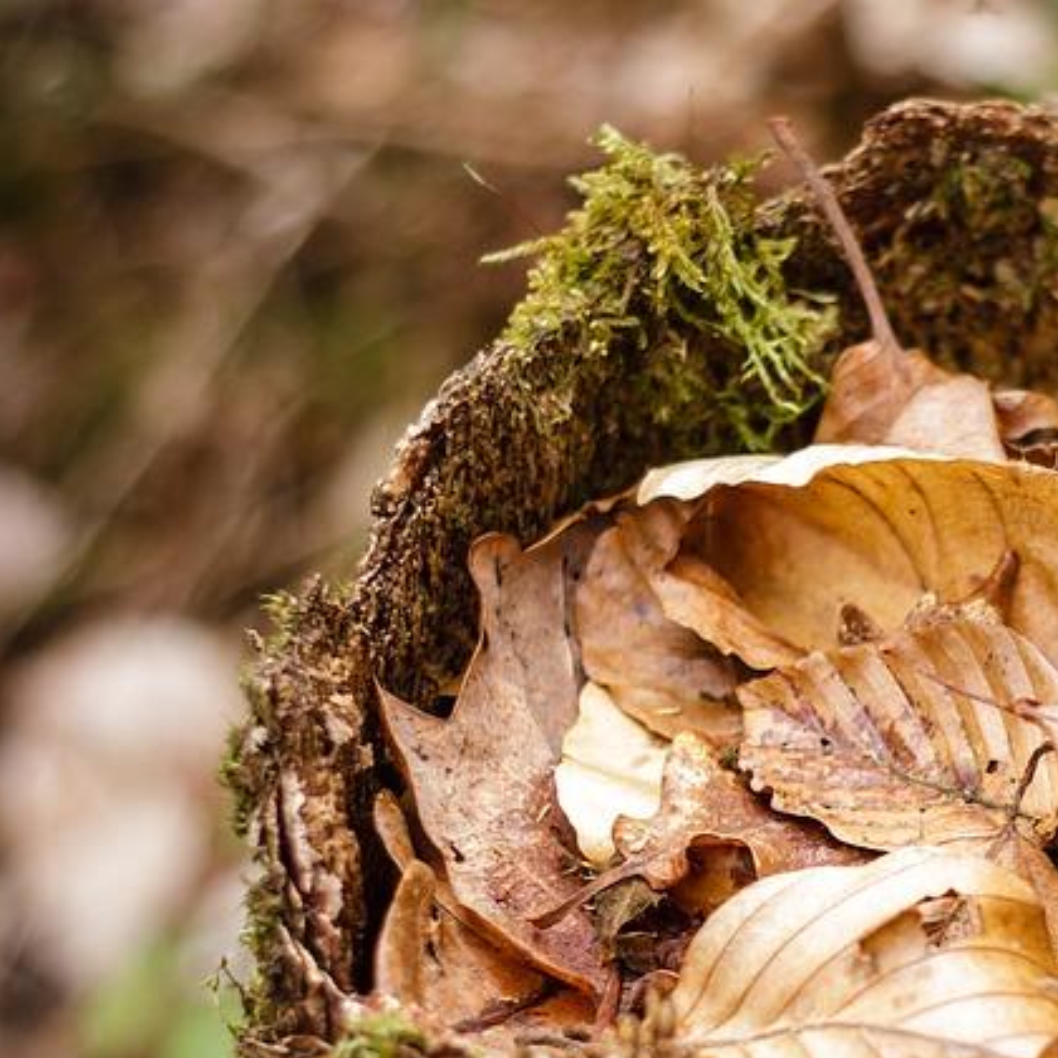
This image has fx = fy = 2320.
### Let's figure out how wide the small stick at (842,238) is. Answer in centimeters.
~0.2 cm

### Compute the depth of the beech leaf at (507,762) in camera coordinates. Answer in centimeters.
~27.5 cm

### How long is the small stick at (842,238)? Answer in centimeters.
~3.7 cm

